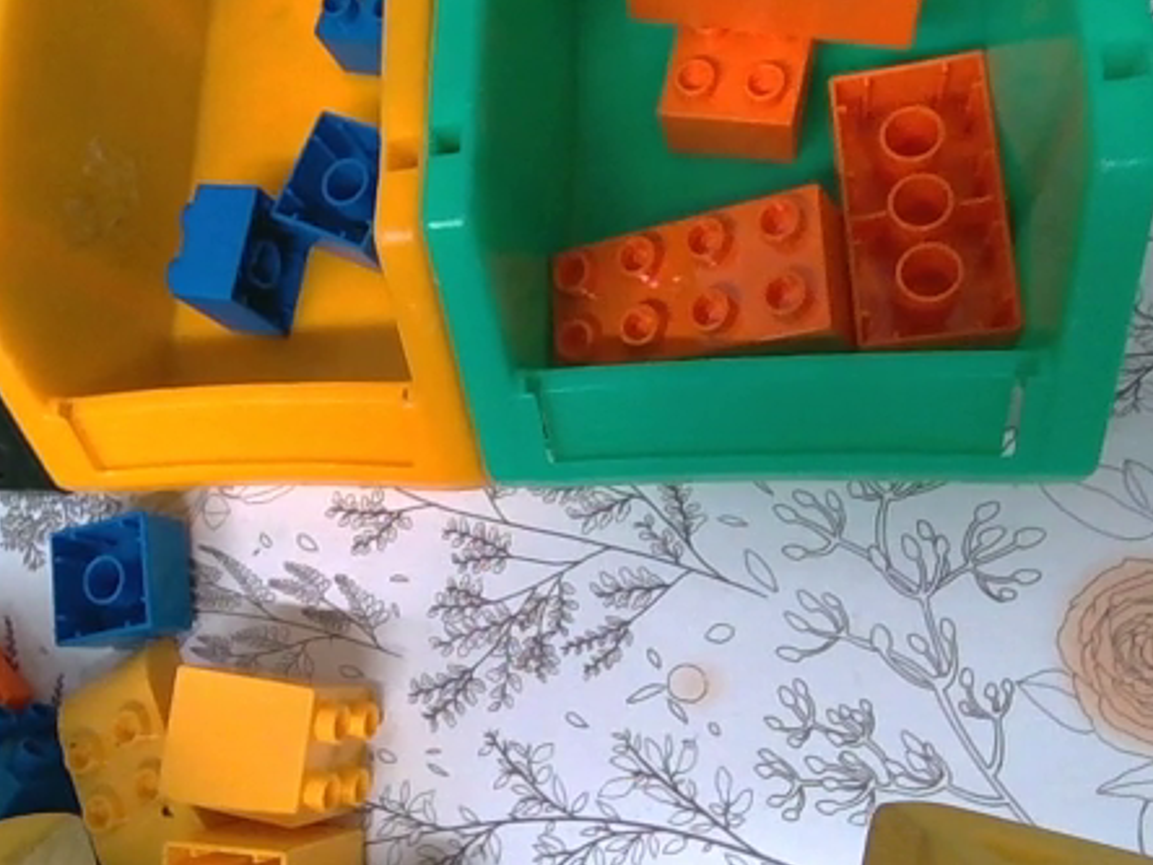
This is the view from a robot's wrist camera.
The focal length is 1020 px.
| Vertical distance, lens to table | 24.4 centimeters. |
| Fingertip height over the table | 15.1 centimeters. |
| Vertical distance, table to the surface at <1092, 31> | 7.8 centimeters. |
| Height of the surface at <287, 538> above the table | 0.0 centimeters. |
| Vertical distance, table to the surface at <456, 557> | 0.0 centimeters. |
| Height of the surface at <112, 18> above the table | 4.6 centimeters. |
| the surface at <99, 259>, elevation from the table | 3.9 centimeters. |
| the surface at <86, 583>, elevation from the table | 2.1 centimeters. |
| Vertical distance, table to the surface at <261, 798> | 3.2 centimeters. |
